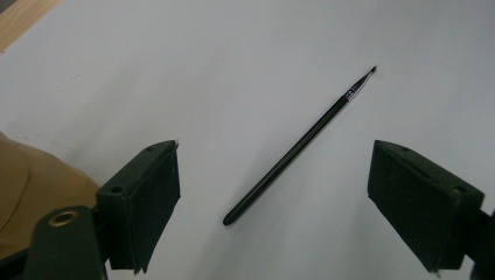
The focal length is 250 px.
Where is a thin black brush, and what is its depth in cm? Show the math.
Pixel: (300, 142)
Edges: (224, 224), (375, 68)
Apparent size = √((375 − 224)² + (224 − 68)²) = 217 px
Physical size ≈ 14.6 cm
Depth = focal length × physical size / apparent size = 250 × 14.6 / 217 = 16.8 cm
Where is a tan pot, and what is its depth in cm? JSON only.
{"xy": [22, 187], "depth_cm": 11.0}
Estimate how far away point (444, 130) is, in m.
0.154
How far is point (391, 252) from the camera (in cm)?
13.3
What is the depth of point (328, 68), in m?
0.182
